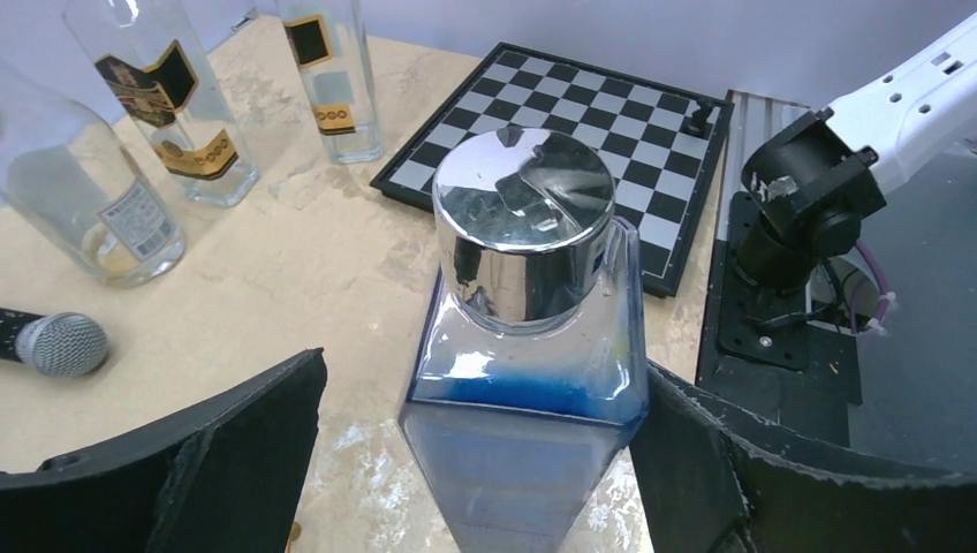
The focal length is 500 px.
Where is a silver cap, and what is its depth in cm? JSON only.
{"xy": [523, 183], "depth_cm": 9.1}
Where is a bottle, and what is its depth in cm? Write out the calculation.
Position in the image: (523, 408)
Endpoints: (424, 328), (645, 360)
Size in the image = sqrt((645 - 424)**2 + (360 - 328)**2) = 223 px
Real size ~ 4.6 cm
Distance = focal length * real size / size in the image = 500 * 4.6 / 223 = 10.3 cm
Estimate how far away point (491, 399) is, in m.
0.096
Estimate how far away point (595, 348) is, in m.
0.101
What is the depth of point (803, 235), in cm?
36.8
